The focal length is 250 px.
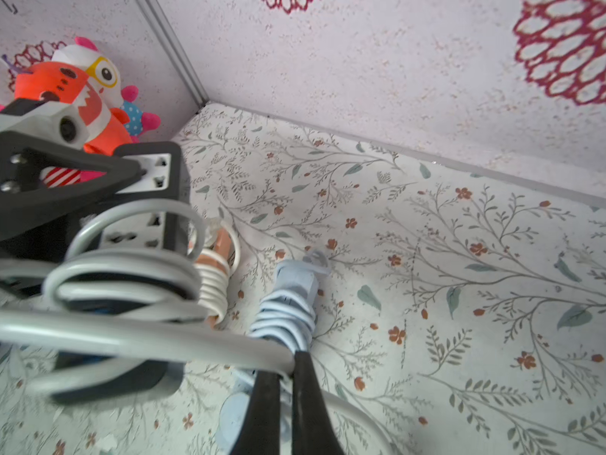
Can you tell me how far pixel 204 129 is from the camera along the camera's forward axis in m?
0.592

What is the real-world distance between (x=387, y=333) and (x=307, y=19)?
0.414 m

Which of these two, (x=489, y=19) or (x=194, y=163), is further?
(x=194, y=163)

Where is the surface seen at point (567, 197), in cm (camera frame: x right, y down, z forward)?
(30.7, -3.3, 31.8)

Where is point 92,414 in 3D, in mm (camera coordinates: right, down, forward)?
(-271, 223, 310)

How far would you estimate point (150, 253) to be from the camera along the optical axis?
12.4cm

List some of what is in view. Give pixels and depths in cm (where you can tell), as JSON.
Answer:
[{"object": "cord", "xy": [102, 333]}, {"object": "strip", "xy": [166, 184], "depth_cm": 16.6}]

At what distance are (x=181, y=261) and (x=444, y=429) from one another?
261 mm

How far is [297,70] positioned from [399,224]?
0.312 meters

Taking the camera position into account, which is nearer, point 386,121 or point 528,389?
point 528,389

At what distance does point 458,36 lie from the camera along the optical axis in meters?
0.304

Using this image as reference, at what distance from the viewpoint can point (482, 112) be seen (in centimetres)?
34.4

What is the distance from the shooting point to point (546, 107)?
0.997 ft

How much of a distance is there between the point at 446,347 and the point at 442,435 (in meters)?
0.069

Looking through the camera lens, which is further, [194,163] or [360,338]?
[194,163]

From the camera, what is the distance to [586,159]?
1.045 feet

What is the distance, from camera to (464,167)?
0.378m

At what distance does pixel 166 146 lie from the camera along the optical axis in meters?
0.186
